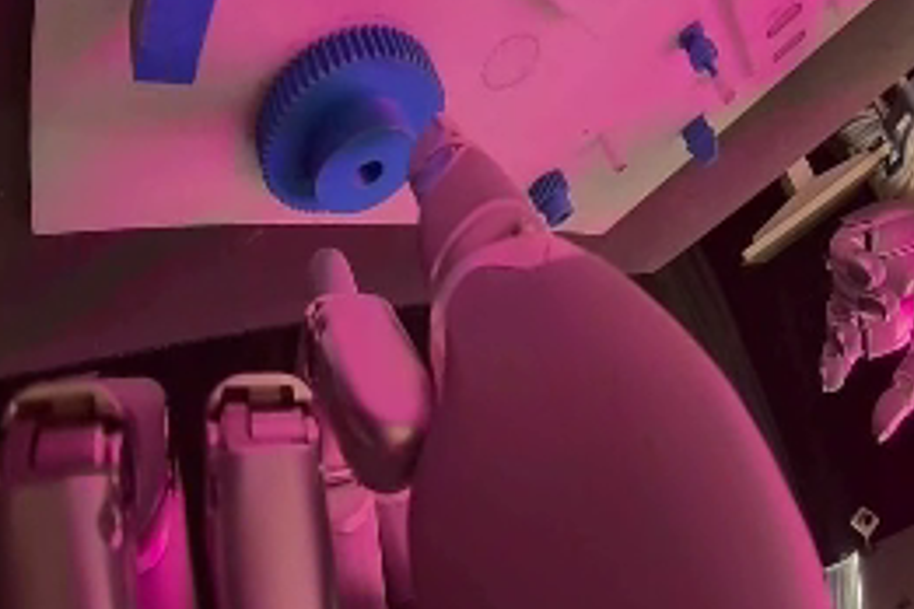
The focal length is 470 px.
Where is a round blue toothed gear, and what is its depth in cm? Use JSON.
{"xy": [351, 117], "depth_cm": 12.1}
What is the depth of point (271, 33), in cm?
10.5
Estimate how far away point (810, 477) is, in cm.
217.7
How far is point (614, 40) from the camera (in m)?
0.17
